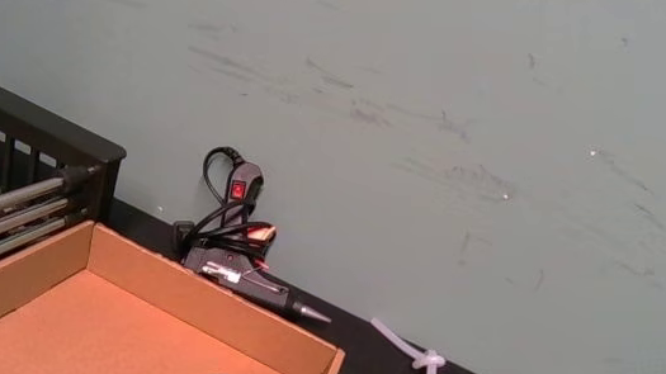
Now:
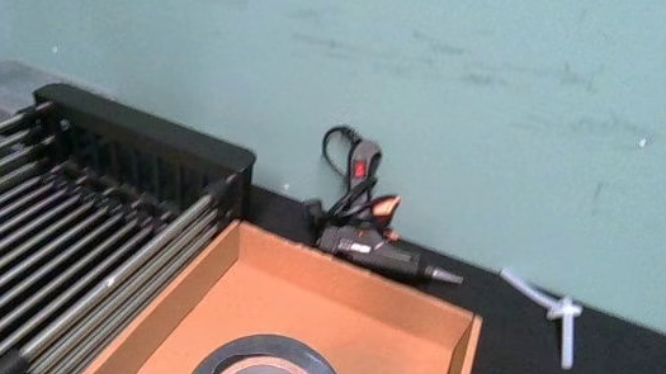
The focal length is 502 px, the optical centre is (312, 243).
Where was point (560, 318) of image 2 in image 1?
[424, 368]
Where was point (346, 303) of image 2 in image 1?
[203, 328]
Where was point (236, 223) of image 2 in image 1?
[90, 223]
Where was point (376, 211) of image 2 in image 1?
[249, 235]
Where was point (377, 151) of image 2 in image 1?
[258, 175]
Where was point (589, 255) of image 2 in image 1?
[455, 307]
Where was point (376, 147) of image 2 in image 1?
[258, 171]
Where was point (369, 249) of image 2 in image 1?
[237, 276]
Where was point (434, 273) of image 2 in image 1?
[303, 309]
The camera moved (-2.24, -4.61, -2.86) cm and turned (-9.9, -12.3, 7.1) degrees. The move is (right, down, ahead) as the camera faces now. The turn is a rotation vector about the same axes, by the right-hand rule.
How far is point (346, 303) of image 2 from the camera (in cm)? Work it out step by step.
Match in image 1: (203, 328)
Lens distortion: small
Corrected for the turn = (203, 328) rotated by (9.9, 12.3, -7.1) degrees = (319, 245)
Disparity in y = 245 − 303 = -58 px
Pixels from centre = 245 − 243 = 2 px
Depth = (focal length × move down − pixels from centre × move ahead) ÷ disparity = (502 × (-4.61) − 2 × (-2.86)) ÷ (-58) = (-2314.22 − (-5.72)) ÷ (-58) = -2308.5 ÷ (-58) = 39.8 cm
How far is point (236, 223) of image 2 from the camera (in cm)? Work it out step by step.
Match in image 1: (90, 223)
Lens distortion: small
Corrected for the turn = (90, 223) rotated by (9.9, 12.3, -7.1) degrees = (201, 159)
Disparity in y = 159 − 223 = -64 px
Pixels from centre = 159 − 243 = -84 px
Depth = (focal length × move down − pixels from centre × move ahead) ÷ disparity = (502 × (-4.61) − (-84) × (-2.86)) ÷ (-64) = (-2314.22 − 240.24) ÷ (-64) = -2554.46 ÷ (-64) = 39.9 cm
